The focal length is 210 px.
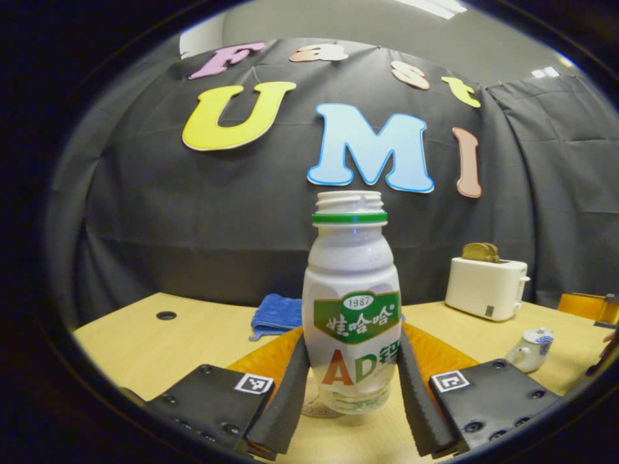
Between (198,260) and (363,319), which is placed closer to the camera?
(363,319)

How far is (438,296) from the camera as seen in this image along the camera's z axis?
21.84 inches

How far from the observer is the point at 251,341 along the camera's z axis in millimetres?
346

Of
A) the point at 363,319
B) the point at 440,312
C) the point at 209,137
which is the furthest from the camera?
the point at 209,137

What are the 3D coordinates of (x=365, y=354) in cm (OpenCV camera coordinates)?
(2.6, 7.4, 8.8)

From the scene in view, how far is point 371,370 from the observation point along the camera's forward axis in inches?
3.55

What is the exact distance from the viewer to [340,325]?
0.09 m

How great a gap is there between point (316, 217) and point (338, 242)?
18 millimetres

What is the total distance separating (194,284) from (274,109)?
64.7 cm

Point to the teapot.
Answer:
(532,348)

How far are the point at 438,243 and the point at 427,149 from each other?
14.77 inches

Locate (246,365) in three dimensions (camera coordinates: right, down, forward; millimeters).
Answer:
(-37, 77, 82)

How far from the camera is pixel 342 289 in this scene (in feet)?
0.29

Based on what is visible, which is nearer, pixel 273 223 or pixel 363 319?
pixel 363 319

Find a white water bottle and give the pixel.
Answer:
(351, 303)

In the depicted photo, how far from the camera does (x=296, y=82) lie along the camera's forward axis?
0.56m

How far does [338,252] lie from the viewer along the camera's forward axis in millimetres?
92

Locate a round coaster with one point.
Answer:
(316,407)

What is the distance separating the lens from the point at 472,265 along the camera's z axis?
0.40m

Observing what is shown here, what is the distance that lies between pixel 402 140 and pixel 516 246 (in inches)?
24.84
